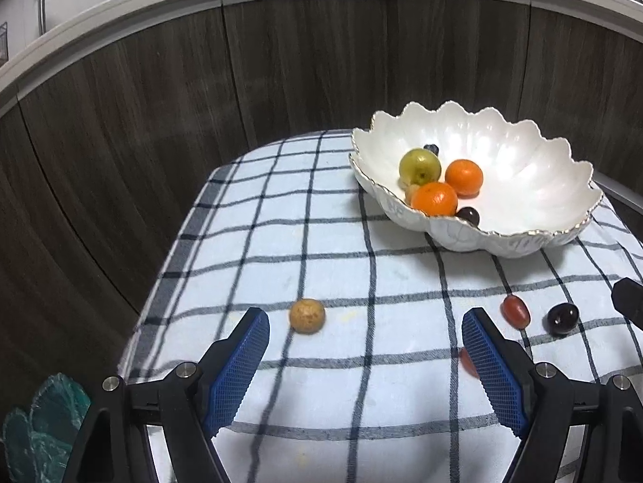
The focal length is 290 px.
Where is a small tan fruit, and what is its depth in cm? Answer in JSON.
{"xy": [307, 316], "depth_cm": 20.1}
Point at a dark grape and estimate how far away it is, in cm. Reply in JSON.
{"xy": [562, 319], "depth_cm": 18.2}
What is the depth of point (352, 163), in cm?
26.8
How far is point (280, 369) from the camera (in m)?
0.19
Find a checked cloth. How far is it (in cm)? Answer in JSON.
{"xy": [350, 251], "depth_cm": 27.6}
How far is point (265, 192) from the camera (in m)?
0.35
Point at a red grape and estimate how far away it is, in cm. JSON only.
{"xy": [515, 312], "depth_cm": 20.3}
